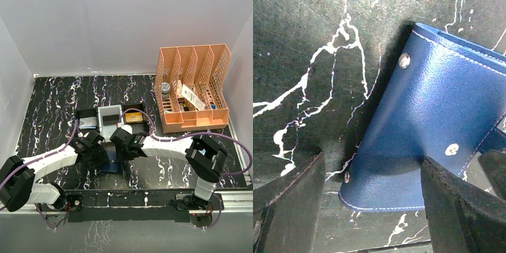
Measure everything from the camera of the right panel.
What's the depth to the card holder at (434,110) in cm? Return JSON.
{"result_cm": 12.7}
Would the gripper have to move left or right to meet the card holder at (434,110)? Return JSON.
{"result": "right"}
